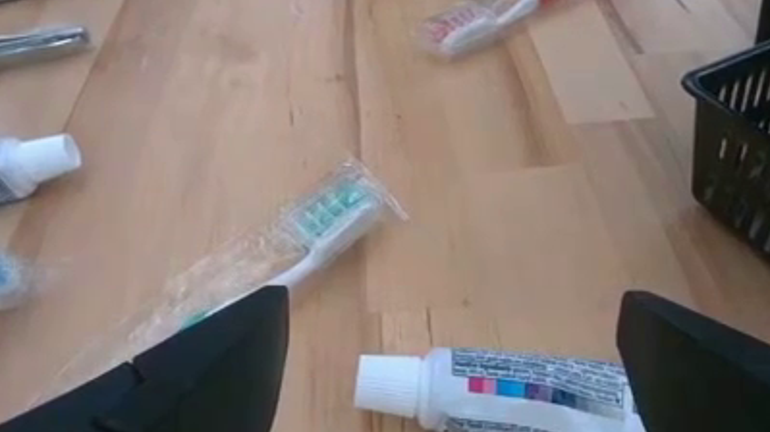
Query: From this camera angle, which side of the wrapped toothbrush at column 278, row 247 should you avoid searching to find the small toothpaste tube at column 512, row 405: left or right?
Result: left
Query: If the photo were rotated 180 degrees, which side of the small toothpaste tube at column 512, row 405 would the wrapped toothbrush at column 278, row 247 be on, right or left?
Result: right
